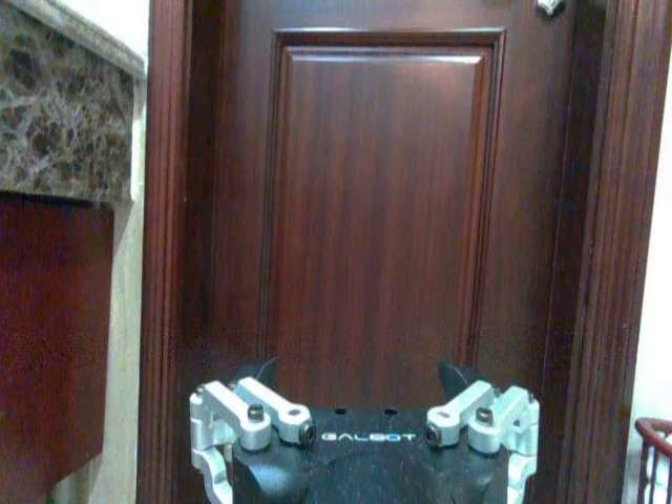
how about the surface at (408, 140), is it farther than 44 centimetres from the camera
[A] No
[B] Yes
[B]
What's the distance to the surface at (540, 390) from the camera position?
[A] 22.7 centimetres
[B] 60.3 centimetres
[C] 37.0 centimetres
[B]
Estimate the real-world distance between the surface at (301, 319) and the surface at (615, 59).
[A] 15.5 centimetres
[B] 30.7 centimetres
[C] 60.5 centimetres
[C]
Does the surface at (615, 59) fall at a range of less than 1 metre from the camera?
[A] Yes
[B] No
[A]
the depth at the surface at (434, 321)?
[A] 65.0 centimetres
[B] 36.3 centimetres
[A]
